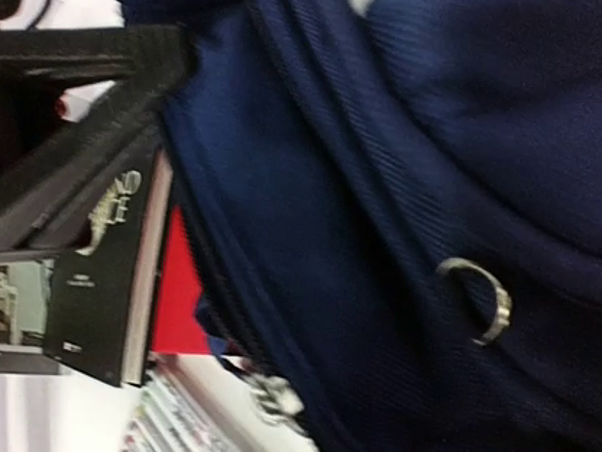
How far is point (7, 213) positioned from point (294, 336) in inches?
3.21

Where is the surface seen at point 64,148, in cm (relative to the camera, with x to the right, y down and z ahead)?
(-5.9, -2.0, 11.4)

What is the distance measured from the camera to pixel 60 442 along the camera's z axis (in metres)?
0.389

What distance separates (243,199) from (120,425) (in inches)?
11.18

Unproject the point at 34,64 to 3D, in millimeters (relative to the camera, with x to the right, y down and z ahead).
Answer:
(-74, -46, 121)

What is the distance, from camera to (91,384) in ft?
1.164

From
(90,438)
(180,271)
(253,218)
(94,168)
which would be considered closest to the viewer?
(253,218)

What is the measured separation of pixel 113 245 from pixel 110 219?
0.067ft

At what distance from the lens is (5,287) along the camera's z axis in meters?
0.349

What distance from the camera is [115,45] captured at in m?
0.116

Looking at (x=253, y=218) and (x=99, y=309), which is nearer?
(x=253, y=218)

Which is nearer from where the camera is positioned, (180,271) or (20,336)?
(180,271)

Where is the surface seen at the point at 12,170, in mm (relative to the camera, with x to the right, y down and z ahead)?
(-74, -15, 113)

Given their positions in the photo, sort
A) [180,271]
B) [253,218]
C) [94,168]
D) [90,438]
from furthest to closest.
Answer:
[90,438] > [180,271] > [94,168] > [253,218]

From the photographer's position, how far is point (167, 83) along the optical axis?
0.114m

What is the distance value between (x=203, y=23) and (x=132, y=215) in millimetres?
186

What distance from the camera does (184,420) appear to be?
254 millimetres

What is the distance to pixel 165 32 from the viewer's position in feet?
0.377

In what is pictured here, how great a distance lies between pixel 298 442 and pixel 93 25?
498 millimetres

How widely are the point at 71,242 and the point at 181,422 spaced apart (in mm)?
141

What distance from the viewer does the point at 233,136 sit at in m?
0.106

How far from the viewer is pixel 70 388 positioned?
384mm
